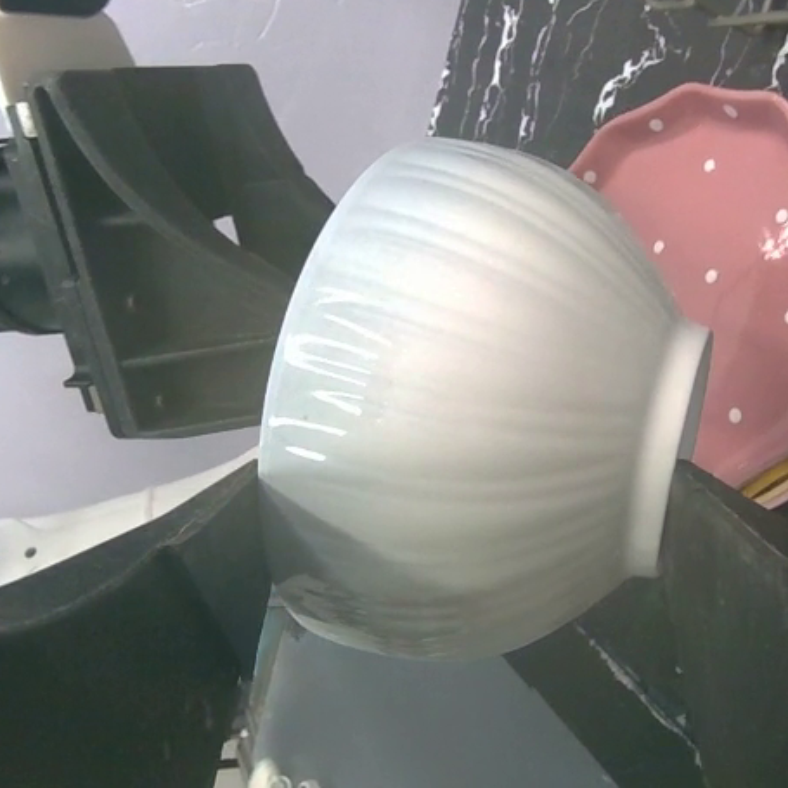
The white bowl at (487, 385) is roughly 7.3 cm across.
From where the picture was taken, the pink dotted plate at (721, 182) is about 33.3 cm away.
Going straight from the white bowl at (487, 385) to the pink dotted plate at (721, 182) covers 25.1 cm.
